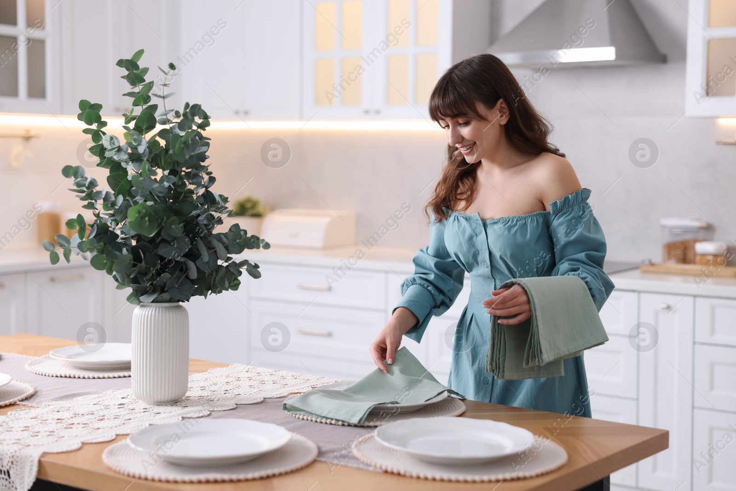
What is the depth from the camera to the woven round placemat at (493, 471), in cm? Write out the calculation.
Edge pixels: (356, 456), (567, 459)
True span parallel to the image plane ≈ 28.0 cm
Apparent span = √((567 - 356)² + (459 - 456)²) = 211 px
Focal length ≈ 790 px
Depth = focal length × true span / apparent span = 790 × 28.0 / 211 = 104.8 cm
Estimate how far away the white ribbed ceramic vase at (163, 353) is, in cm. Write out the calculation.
Edge pixels: (160, 303), (160, 404)
True span parallel to the image plane ≈ 17.5 cm
Apparent span = 404 - 303 = 101 px
Depth = focal length × true span / apparent span = 790 × 17.5 / 101 = 136.9 cm
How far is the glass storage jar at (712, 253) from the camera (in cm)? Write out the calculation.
Edge pixels: (694, 248), (727, 248)
True span parallel to the image plane ≈ 12.2 cm
Apparent span = 727 - 694 = 33 px
Depth = focal length × true span / apparent span = 790 × 12.2 / 33 = 292.1 cm
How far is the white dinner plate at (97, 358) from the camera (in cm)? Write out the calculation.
Edge pixels: (49, 355), (131, 355)
True span parallel to the image plane ≈ 17.4 cm
Apparent span = 131 - 49 = 82 px
Depth = focal length × true span / apparent span = 790 × 17.4 / 82 = 167.6 cm
